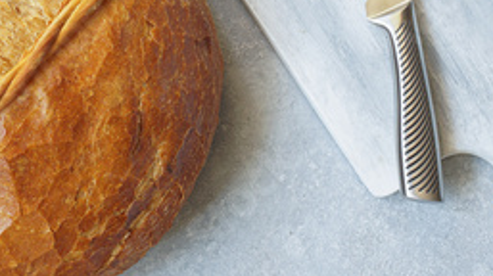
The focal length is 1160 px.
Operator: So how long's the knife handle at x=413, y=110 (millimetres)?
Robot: 135 mm
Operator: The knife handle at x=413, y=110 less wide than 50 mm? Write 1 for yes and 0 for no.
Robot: 1
